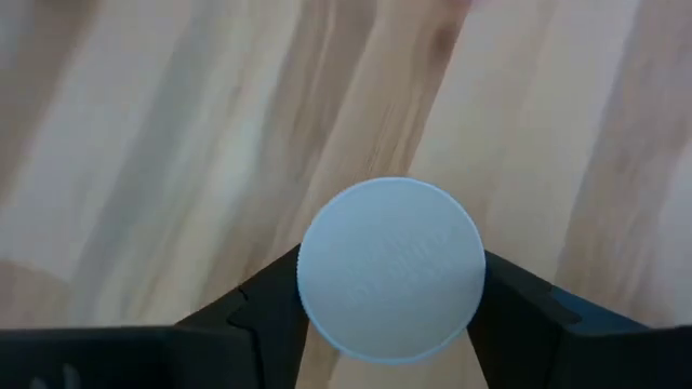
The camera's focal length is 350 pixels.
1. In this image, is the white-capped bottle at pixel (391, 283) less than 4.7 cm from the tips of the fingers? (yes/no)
yes
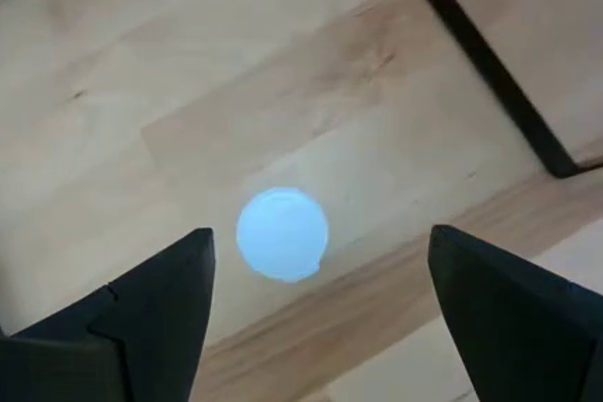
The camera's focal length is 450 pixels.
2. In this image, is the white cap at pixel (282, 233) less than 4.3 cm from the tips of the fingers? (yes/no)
yes
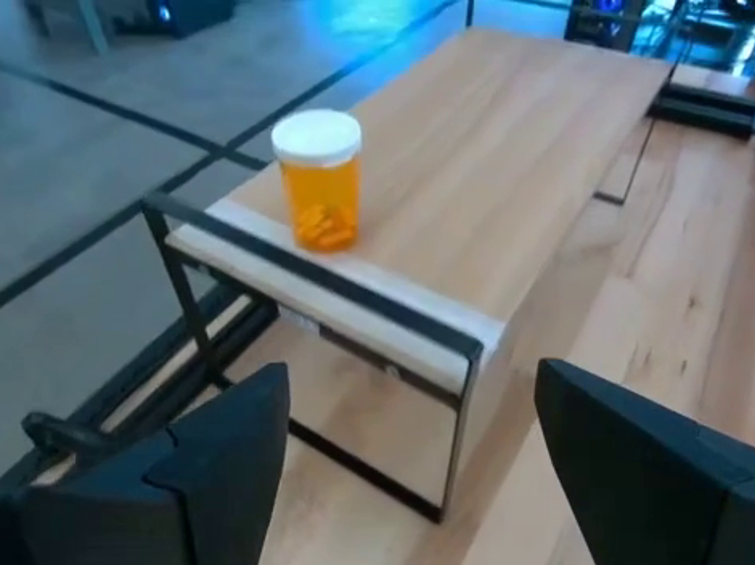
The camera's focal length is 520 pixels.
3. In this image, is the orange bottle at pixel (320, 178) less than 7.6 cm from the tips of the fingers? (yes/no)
no
